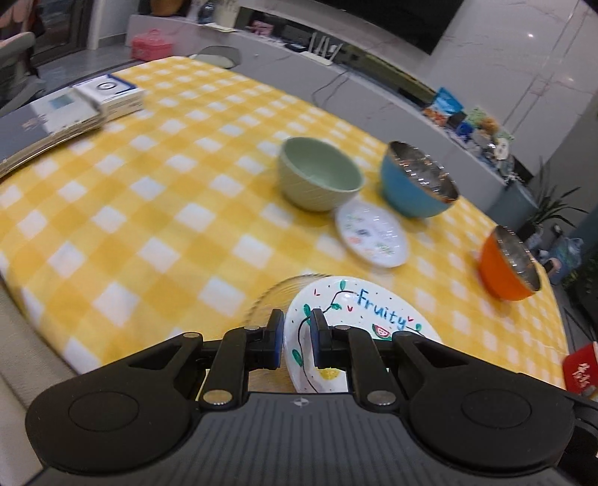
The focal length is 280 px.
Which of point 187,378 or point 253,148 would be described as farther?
point 253,148

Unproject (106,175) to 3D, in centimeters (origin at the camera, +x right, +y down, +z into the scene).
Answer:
(-19.1, -7.2, 22.2)

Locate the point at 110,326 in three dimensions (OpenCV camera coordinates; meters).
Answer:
(-0.126, 0.052, 0.149)

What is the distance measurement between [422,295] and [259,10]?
201.6 centimetres

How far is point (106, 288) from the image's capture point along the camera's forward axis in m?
0.16

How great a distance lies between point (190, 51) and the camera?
142.3 cm

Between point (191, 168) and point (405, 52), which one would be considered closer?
point (191, 168)

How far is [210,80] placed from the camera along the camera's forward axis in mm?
441

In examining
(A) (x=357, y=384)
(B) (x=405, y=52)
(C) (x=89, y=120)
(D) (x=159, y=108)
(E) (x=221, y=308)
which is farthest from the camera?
(B) (x=405, y=52)

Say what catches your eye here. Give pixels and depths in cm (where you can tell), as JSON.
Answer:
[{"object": "blue bowl", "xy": [417, 182], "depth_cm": 31.1}, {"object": "small white patterned plate", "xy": [370, 233], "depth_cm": 30.9}, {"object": "orange bowl", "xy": [508, 267], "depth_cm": 29.3}, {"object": "table", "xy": [150, 224], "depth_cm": 21.1}, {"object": "green bowl", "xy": [320, 177]}, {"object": "clear glass plate", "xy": [273, 295]}]

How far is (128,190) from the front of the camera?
22.2 cm

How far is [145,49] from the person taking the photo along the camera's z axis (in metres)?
1.26

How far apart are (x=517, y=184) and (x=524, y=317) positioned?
4.629ft

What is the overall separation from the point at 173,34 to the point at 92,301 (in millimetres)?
2074

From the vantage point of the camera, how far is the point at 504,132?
1352mm

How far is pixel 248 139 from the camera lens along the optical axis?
0.35 meters

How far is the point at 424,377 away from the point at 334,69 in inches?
65.79

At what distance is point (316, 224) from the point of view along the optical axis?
287mm
